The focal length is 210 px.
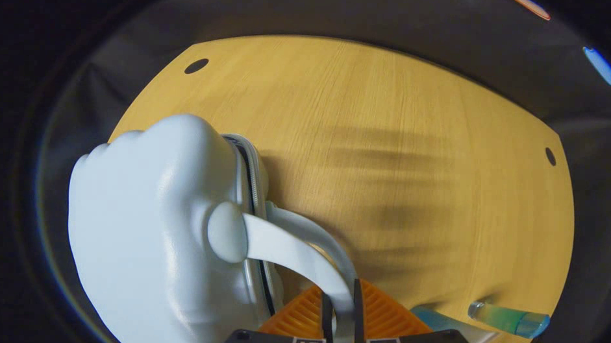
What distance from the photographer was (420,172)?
0.26 meters

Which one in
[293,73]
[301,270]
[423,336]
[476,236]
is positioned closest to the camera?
[423,336]

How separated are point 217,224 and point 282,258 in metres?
0.04

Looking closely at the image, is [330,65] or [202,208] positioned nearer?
[202,208]

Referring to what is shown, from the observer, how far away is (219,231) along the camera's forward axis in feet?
0.36

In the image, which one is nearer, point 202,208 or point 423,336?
point 423,336

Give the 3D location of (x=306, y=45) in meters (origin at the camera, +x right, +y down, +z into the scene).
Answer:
(-0.016, -0.318, 0.384)

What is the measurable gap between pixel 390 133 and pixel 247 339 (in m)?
0.31

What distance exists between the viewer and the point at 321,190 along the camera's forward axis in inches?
10.30

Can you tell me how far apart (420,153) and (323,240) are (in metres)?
0.20

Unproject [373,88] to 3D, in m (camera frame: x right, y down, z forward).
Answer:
(0.108, -0.167, 0.320)

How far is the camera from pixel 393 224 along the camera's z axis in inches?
9.27

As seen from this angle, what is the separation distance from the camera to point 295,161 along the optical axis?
0.28 m

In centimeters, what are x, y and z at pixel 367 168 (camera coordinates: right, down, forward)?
(8.2, -0.5, 26.6)

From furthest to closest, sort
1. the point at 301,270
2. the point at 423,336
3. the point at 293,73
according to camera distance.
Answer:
the point at 293,73 → the point at 301,270 → the point at 423,336

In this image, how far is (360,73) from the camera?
1.103ft

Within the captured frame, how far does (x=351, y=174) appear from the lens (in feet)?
0.87

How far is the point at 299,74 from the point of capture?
0.34 metres

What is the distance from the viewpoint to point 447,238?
218 millimetres

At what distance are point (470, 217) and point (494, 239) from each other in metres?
0.07

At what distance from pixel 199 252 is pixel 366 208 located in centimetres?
20.2

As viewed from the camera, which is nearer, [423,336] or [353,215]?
[423,336]

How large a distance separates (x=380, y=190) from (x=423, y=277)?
0.485 feet
